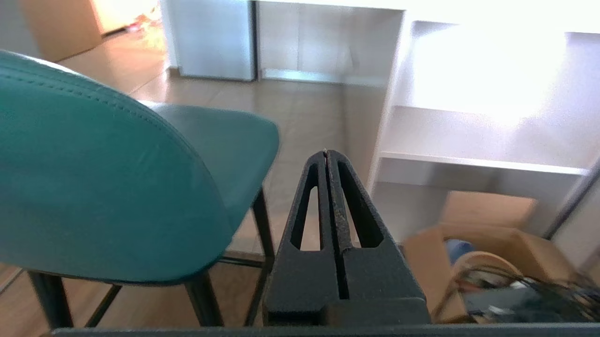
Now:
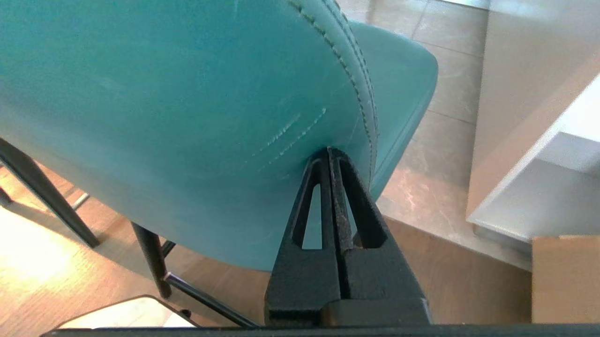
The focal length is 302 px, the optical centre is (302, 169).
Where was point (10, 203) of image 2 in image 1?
out of view
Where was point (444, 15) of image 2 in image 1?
[312, 92]
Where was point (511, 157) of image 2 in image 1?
[366, 182]
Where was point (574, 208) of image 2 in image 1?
[426, 211]
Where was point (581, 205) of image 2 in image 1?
[430, 207]
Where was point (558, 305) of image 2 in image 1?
[423, 280]
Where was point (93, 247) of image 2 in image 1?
out of view
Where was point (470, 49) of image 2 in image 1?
[337, 114]
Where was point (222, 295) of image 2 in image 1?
out of view
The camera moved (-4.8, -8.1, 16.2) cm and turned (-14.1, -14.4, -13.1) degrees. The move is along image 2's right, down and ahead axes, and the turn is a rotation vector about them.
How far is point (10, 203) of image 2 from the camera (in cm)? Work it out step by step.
Match in image 1: out of view, so can't triangulate
Estimated depth ≈ 93.2 cm
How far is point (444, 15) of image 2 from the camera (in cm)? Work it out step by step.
Match in image 1: (312, 92)
Lens distortion: small
Corrected for the turn = (312, 92) rotated by (14.1, 14.4, 13.1) degrees = (425, 14)
Disparity in x = 425 − 444 = -19 px
Pixels from centre = 425 − 302 = 123 px
Depth = (focal length × move right − pixels from centre × move ahead) / disparity = (302 × (-4.8) − 123 × 16.2) / (-19) = (-1449.6 − 1992.6) / (-19) = -3442.2 / (-19) = 181.2 cm
